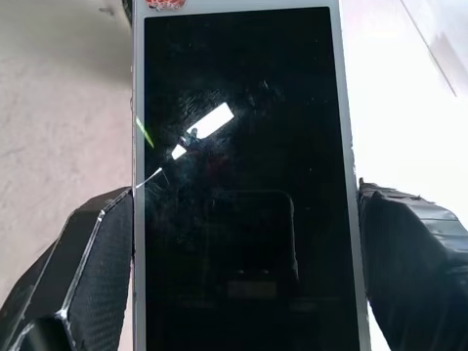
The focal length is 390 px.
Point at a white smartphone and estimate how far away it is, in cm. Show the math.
Position in the image: (250, 299)
Opposite edges: (134, 182), (354, 178)
Size in the image = √((354 - 134)² + (182 - 178)²) = 220 px
Actual size ≈ 5.3 cm
Distance = focal length × actual size / size in the image = 390 × 5.3 / 220 = 9.4 cm
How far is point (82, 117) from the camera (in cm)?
19.7
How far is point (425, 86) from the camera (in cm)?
25.8
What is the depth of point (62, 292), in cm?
6.0
